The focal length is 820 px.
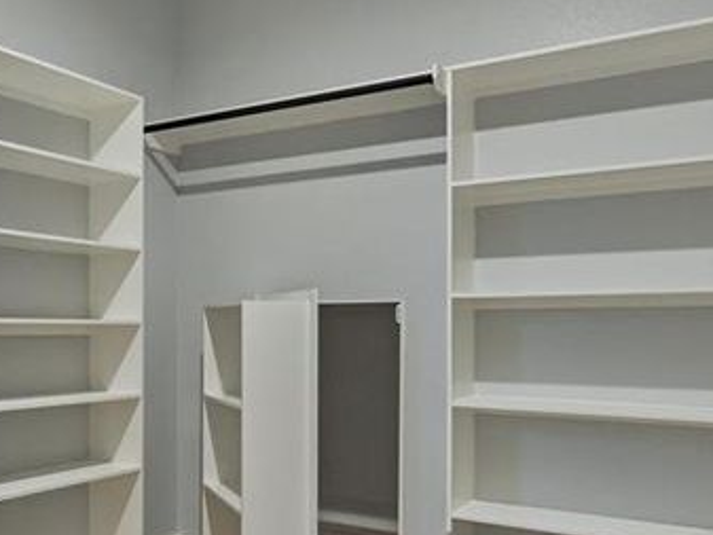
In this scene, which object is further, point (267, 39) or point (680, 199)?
point (267, 39)

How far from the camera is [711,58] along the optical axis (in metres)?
3.01

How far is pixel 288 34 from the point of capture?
143 inches

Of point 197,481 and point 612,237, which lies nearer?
point 612,237

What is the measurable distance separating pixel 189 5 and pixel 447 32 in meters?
1.26

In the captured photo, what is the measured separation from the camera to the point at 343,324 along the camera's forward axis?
14.8 feet

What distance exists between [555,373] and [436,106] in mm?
1061

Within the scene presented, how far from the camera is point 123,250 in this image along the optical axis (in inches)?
119

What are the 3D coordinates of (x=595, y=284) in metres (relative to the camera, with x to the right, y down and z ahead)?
(0.74, 0.07, 3.07)

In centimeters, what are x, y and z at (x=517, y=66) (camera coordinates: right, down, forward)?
(47, -65, 300)

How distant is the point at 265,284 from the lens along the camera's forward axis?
3.58 meters

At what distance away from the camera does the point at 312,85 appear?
3567 millimetres

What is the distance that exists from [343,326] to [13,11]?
2.36m

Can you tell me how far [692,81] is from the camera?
120 inches

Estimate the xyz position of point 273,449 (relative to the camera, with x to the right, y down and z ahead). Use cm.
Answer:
(-30, 64, 288)

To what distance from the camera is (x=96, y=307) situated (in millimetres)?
3154

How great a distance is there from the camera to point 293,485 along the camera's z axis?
9.46ft

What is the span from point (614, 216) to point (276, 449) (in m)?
1.36

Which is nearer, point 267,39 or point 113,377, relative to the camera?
point 113,377

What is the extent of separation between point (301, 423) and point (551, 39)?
1.59m

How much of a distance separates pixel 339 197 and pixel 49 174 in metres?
1.18
